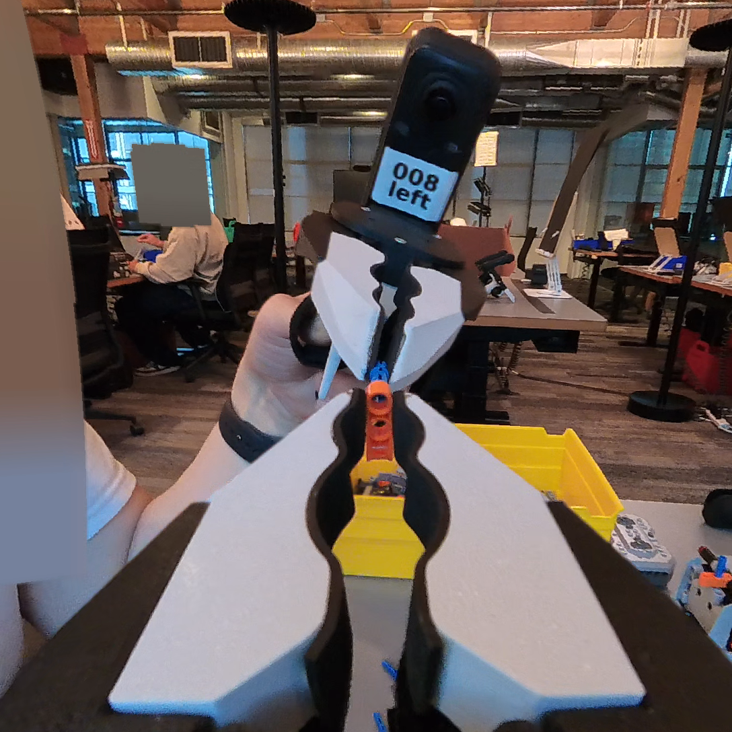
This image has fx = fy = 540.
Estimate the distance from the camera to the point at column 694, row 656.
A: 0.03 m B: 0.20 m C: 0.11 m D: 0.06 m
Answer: D
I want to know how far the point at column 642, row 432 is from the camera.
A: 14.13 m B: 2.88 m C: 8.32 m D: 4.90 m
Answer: B
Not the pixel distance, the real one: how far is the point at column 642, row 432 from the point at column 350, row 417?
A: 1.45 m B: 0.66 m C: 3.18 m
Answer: C
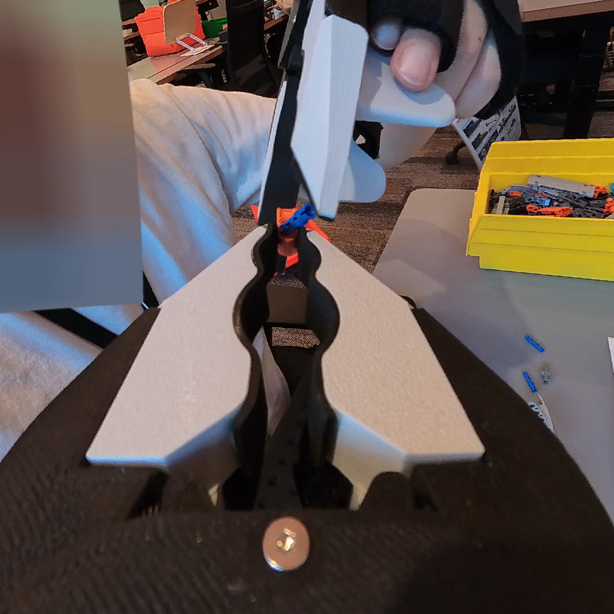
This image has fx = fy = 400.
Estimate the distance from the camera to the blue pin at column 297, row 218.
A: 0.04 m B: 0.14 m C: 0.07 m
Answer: B
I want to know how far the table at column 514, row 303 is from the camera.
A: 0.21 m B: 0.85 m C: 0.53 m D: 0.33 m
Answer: C
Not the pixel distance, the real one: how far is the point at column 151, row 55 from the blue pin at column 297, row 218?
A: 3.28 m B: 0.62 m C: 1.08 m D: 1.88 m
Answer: A
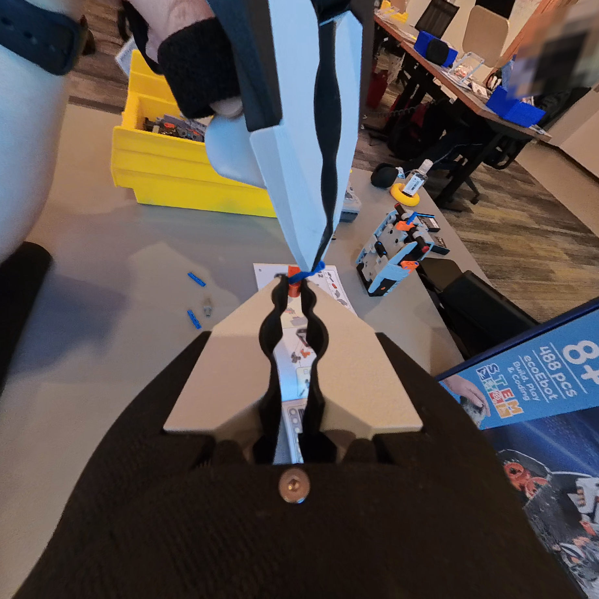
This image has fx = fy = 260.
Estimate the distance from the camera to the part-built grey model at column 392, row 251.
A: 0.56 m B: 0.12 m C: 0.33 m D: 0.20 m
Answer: C
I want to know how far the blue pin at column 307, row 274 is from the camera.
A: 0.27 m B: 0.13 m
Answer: B
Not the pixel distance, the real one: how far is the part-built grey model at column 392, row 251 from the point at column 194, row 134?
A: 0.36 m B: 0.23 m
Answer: A
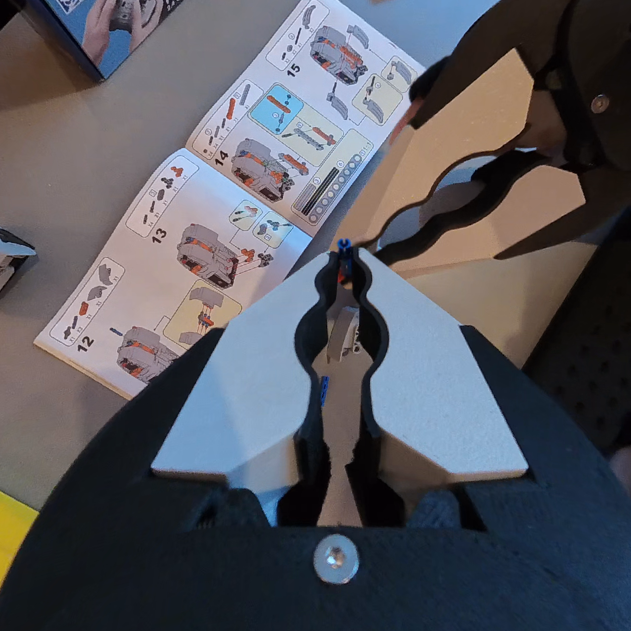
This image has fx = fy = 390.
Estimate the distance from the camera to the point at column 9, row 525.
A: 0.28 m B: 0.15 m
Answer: A
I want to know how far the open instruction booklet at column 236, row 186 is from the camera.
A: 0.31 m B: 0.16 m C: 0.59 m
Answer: A
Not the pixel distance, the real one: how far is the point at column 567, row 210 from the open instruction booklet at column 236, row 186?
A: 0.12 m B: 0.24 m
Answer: B
